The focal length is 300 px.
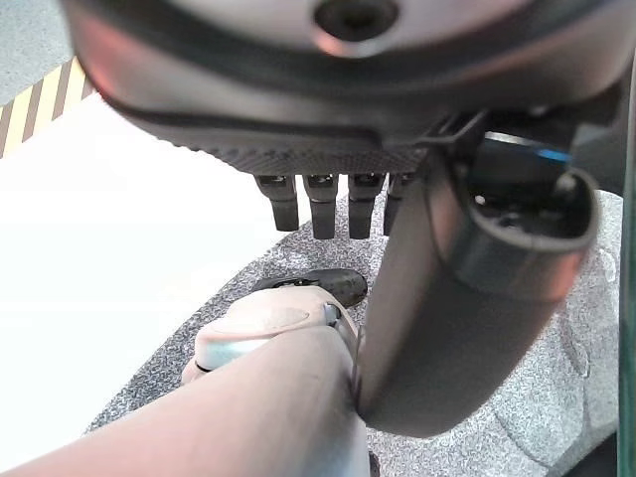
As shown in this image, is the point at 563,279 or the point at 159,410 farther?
the point at 159,410

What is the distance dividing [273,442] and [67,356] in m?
0.546

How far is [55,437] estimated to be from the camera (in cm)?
43.6

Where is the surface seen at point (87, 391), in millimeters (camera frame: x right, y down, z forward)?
(-370, 210, 449)

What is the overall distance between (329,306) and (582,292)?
0.583 meters

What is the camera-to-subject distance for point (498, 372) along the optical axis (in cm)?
7.5

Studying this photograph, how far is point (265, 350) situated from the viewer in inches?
4.78

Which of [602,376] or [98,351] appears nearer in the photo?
[98,351]

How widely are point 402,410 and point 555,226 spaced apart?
67mm

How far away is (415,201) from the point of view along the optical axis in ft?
0.218

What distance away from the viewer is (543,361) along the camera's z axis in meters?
0.538

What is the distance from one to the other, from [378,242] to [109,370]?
1.536 ft

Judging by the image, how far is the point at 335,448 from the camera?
0.301 feet

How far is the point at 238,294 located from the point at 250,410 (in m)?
0.422

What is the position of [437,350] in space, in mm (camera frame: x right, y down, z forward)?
(25, 24, 73)

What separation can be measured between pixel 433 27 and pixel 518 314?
5.5cm

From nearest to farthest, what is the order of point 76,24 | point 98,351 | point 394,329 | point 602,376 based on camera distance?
1. point 76,24
2. point 394,329
3. point 98,351
4. point 602,376

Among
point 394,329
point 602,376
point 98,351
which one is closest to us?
point 394,329

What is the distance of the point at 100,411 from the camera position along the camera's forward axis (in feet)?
1.468

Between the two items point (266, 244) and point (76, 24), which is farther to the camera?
point (266, 244)

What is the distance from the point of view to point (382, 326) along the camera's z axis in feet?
0.269

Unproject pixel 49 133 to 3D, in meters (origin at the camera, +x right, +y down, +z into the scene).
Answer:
(-0.472, -0.195, 0.491)

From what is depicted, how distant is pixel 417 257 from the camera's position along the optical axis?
66 millimetres
